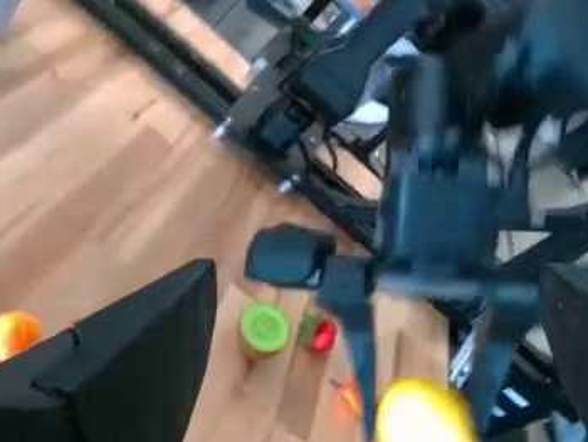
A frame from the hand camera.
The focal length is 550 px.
With x increasing rightward in the image, would sorting the list [the lemon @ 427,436, the toy fruit @ 262,323] by descending x leave it unchanged?
A. yes B. no
=> A. yes
Seen from behind a backlit sign showing this photo, does the toy fruit @ 262,323 appear to the right or left of the lemon?
A. right B. left
=> A. right
